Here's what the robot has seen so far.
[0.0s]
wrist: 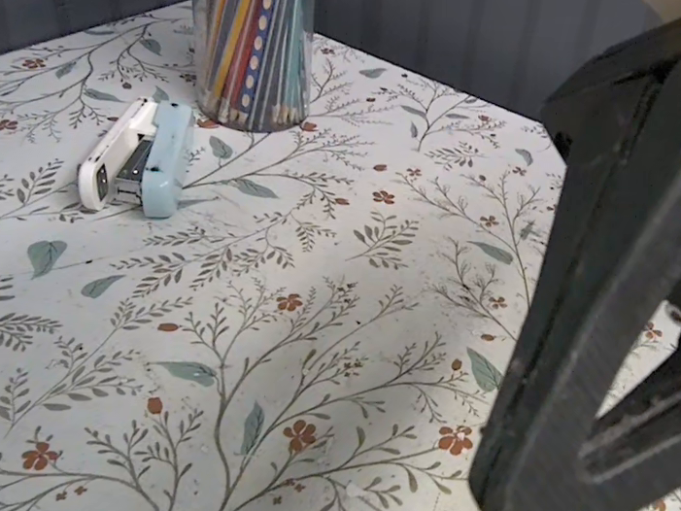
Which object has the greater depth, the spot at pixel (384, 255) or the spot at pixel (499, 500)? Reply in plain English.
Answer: the spot at pixel (384, 255)
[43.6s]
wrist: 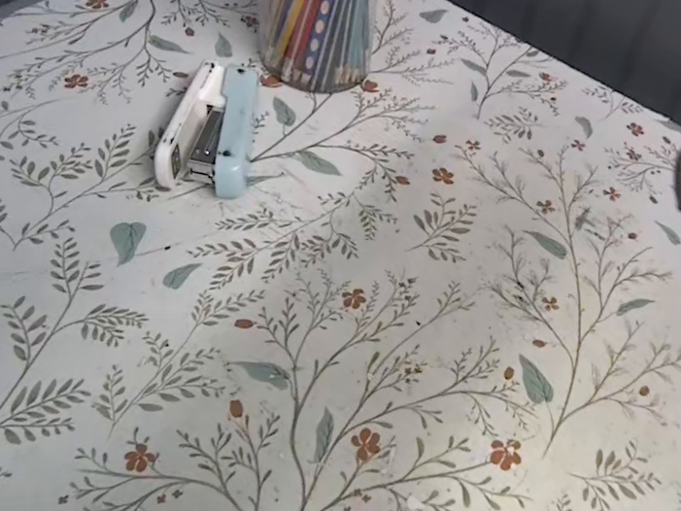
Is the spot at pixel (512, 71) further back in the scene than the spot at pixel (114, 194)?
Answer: yes
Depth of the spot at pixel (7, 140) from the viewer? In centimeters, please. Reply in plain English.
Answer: About 46.6 cm.
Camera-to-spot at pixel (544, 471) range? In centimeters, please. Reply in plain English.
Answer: The spot at pixel (544, 471) sits about 33.7 cm away.
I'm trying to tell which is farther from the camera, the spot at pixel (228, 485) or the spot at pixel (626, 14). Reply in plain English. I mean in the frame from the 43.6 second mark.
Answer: The spot at pixel (626, 14) lies farther out.
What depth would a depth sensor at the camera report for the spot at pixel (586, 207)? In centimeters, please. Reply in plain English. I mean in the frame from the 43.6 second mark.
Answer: The camera is 47.1 cm from the spot at pixel (586, 207).
